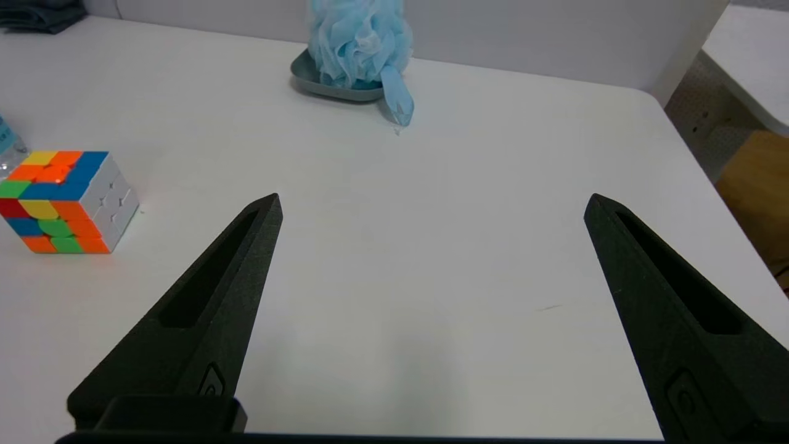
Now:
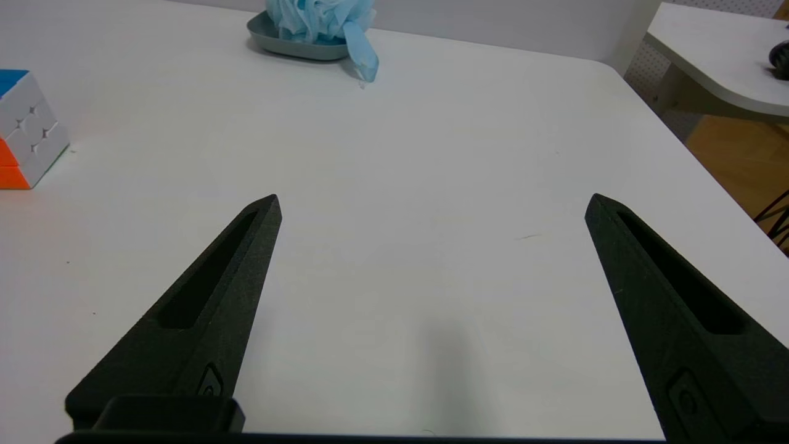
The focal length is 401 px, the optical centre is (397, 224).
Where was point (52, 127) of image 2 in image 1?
[126, 195]
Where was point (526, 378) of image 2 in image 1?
out of view
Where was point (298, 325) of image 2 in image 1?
[332, 399]
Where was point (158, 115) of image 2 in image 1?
[212, 170]
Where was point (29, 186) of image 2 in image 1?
[109, 251]
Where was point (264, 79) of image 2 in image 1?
[306, 125]
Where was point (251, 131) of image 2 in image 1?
[294, 187]
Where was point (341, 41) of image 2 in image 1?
[379, 84]
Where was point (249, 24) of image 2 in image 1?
[292, 66]
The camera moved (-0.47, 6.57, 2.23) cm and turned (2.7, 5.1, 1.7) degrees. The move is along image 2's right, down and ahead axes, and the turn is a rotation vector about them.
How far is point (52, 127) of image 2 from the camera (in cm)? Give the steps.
Match in image 1: (126, 195)
Lens distortion: small
With the camera's turn undone = (126, 195) rotated by (-2.7, -5.1, -1.7) degrees = (71, 222)
Shift in y = 222 - 127 = 95 px
Pixels from centre = 222 - 224 = -2 px
Depth = (focal length × move down - pixels from centre × move ahead) / shift = (401 × 6.57 - (-2) × 2.23) / 95 = (2634.57 - (-4.46)) / 95 = 2639.03 / 95 = 27.8 cm
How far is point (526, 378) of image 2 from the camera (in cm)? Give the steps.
Match in image 1: out of view, so can't triangulate
Depth by eye ≈ 20.2 cm
